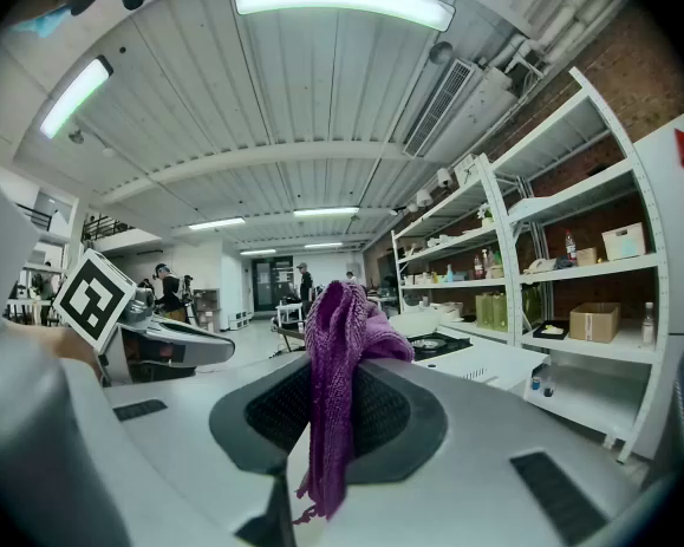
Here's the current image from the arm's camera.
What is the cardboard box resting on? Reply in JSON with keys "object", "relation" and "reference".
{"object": "cardboard box", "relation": "on", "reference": "white shelf"}
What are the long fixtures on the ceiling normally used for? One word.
Lighting
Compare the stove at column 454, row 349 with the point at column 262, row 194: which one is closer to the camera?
the stove at column 454, row 349
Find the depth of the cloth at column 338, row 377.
about 0.3 feet
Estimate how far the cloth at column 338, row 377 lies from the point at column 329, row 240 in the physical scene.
about 18.2 feet
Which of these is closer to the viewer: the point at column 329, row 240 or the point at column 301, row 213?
the point at column 301, row 213
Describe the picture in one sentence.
A gripper holds a purple cloth in a large room with white shelves of assorted items on the right, a black-and-white square marker on the left and people in the background.
